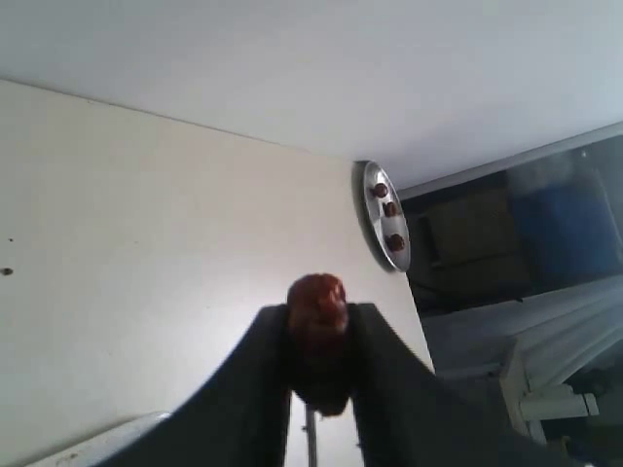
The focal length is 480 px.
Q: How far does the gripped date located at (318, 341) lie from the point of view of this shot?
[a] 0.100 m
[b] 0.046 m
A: a
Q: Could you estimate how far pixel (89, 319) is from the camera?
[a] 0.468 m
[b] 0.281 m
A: b
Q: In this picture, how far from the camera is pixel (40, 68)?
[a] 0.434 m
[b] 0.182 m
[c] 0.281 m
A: c
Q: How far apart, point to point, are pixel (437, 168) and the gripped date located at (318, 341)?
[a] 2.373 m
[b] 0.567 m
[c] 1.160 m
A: c
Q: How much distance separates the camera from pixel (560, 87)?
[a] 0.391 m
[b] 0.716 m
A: b
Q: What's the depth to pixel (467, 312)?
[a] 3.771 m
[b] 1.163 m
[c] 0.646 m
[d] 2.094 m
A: d
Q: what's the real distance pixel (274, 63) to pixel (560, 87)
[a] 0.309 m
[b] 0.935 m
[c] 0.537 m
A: c
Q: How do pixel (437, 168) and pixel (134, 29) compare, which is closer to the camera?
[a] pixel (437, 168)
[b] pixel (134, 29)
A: b
